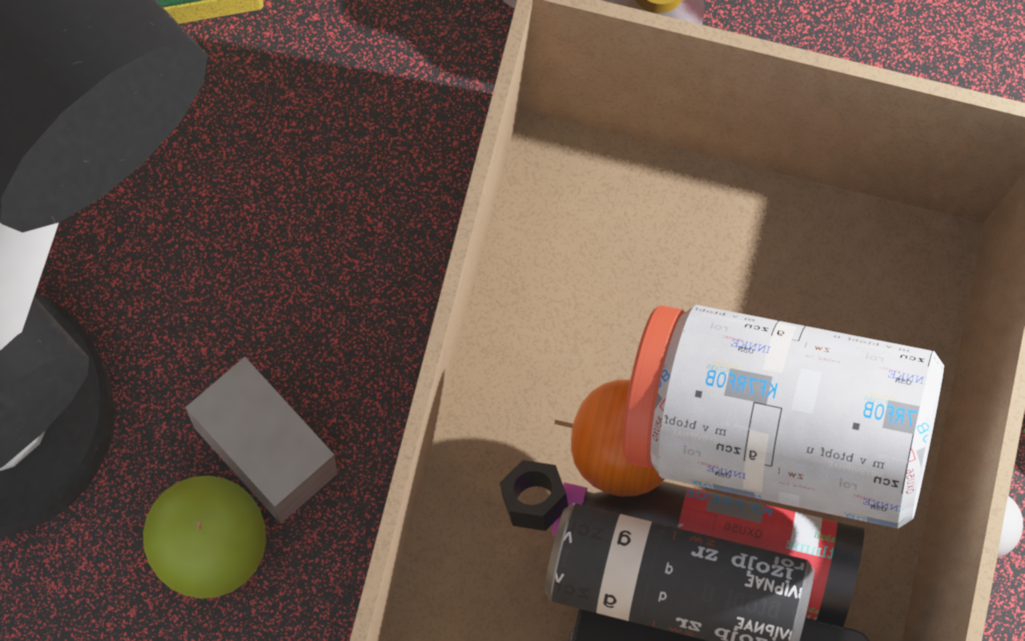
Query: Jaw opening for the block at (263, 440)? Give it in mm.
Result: around 47 millimeters
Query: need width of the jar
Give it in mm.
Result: around 88 millimeters
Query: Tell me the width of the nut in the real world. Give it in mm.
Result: around 33 millimeters
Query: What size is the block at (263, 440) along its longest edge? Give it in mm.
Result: around 85 millimeters
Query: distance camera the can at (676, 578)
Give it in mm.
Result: around 1143 millimeters
